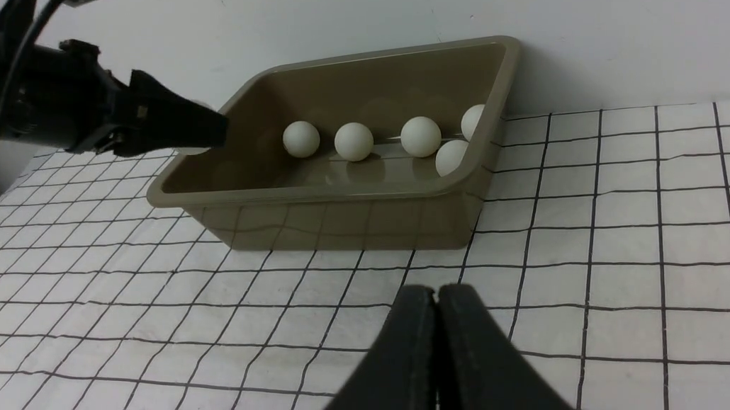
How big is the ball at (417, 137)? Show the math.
Actual span ~ 3.9 cm
Opposite edges: (403, 145), (439, 127)
Apparent span = sqrt((439 - 403)**2 + (145 - 127)**2) = 40 px
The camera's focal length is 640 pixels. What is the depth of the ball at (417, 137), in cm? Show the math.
Distance = focal length * actual span / apparent span = 640 * 3.9 / 40 = 62.4 cm
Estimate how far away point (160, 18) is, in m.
0.72
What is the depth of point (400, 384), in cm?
8.2
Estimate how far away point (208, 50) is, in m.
0.73
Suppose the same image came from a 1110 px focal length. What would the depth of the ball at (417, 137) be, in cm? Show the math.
Distance = focal length * actual span / apparent span = 1110 * 3.9 / 40 = 108.2 cm
